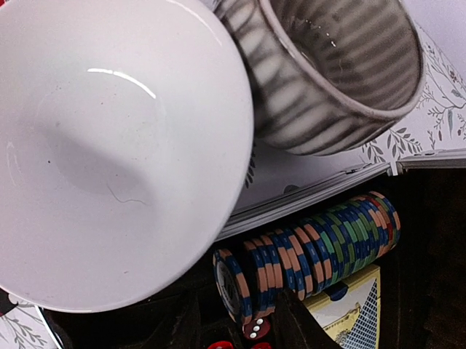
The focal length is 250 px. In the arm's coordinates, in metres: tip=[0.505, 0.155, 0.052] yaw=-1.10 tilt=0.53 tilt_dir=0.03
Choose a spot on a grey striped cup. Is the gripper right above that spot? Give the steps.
Grey striped cup: at (336, 65)
Where the gripper would land: (234, 295)
Gap right in the picture ≈ 0.073 m
Gap up in the picture ≈ 0.119 m
Picture right, in the arm's axes = (cos(yaw), sin(yaw)) = (cos(-1.10), sin(-1.10)) = (0.454, -0.891)
Picture up, in the arm's axes = (-sin(yaw), cos(yaw)) = (0.891, 0.454)
Move = gap right × picture right + gap up × picture up = 0.073 × (0.454, -0.891) + 0.119 × (0.891, 0.454) = (0.139, -0.011) m
Target = tip + move = (0.505, 0.155) + (0.139, -0.011) = (0.644, 0.144) m
Length of the move = √(0.139² + (-0.011)²) = 0.139 m
Lined up (within 0.02 m)? 0.139 ≥ 0.02, so no
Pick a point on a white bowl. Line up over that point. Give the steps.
White bowl: at (127, 103)
Where the gripper would land: (234, 295)
Gap right in the picture ≈ -0.046 m
Gap up in the picture ≈ 0.086 m
Picture right, in the arm's axes = (cos(yaw), sin(yaw)) = (cos(-1.10), sin(-1.10)) = (0.454, -0.891)
Picture up, in the arm's axes = (-sin(yaw), cos(yaw)) = (0.891, 0.454)
Move = gap right × picture right + gap up × picture up = -0.046 × (0.454, -0.891) + 0.086 × (0.891, 0.454) = (0.056, 0.080) m
Target = tip + move = (0.505, 0.155) + (0.056, 0.080) = (0.561, 0.235) m
Length of the move = √(0.056² + 0.080²) = 0.098 m
Lined up before the move (within 0.02 m)? 0.098 ≥ 0.02, so no
